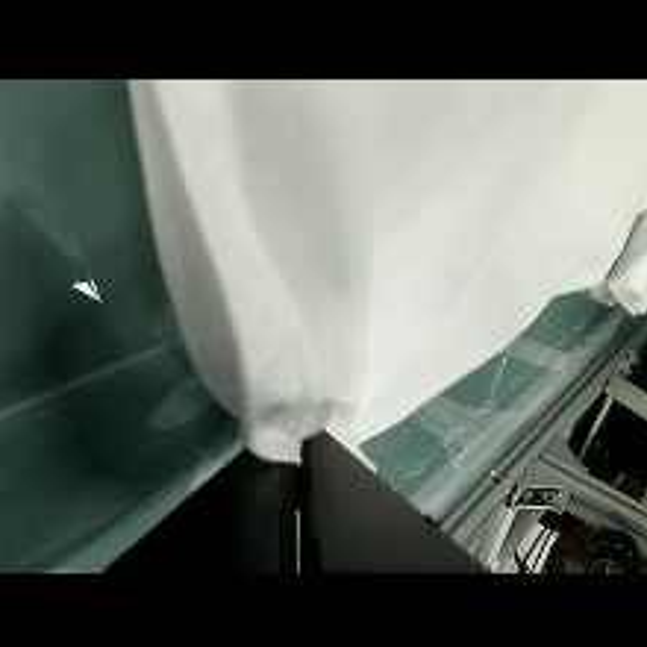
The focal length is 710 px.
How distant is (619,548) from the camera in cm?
39.5

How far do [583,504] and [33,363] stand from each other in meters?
0.384

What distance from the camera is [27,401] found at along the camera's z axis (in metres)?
0.098

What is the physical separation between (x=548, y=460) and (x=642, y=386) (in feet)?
0.629

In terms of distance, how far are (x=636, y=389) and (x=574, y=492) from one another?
180 millimetres

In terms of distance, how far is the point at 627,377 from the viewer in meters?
0.574

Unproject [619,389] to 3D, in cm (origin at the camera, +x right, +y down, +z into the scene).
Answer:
(22.9, 5.1, 55.3)

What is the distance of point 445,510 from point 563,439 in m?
0.125

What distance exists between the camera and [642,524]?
40.0 centimetres

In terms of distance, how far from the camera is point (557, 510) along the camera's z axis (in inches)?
16.34

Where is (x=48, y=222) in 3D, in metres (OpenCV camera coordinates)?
(-0.035, -0.013, 0.088)

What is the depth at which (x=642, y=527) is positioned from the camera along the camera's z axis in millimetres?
400

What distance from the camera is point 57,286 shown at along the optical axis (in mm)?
94

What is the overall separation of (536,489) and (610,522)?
0.043 m

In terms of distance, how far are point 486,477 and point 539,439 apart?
0.190 ft

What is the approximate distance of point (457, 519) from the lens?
380 millimetres

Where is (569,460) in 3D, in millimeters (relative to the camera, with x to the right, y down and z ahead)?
(149, 83, 432)

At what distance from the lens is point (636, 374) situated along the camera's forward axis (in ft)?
1.892
